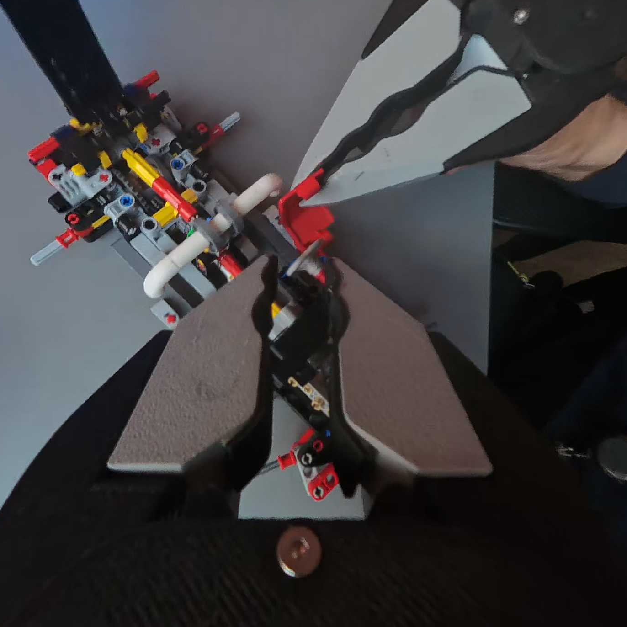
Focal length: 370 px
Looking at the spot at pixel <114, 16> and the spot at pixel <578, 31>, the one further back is the spot at pixel <114, 16>.
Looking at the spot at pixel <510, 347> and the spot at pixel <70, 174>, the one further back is the spot at pixel <510, 347>.
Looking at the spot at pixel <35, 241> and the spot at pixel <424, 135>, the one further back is the spot at pixel <35, 241>.
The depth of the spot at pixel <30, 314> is 18.6 centimetres.
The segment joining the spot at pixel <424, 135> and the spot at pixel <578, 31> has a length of 6.7 centimetres.
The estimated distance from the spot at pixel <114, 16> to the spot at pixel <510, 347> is 39.7 centimetres.
